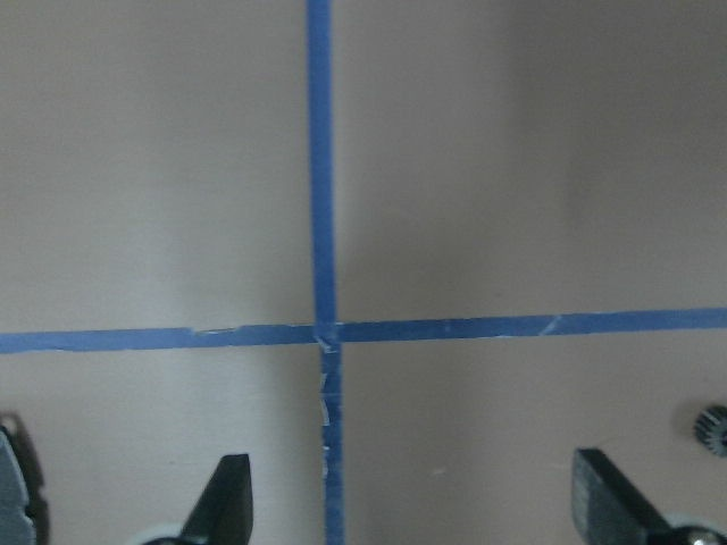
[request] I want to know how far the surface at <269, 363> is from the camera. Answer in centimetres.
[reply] 24.9 cm.
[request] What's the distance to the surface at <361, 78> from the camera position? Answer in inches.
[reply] 8.8 in.
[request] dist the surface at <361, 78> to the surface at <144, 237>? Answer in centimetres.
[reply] 11.9 cm.
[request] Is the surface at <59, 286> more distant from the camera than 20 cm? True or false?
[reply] True.
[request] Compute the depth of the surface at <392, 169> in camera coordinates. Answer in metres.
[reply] 0.231 m.
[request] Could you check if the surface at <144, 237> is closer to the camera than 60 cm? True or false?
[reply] True.
